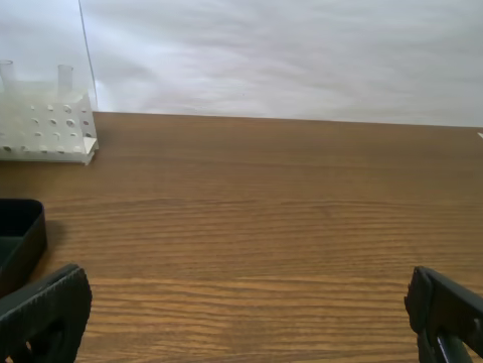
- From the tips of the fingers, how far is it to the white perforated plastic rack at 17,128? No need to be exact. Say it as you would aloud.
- Forty-four centimetres
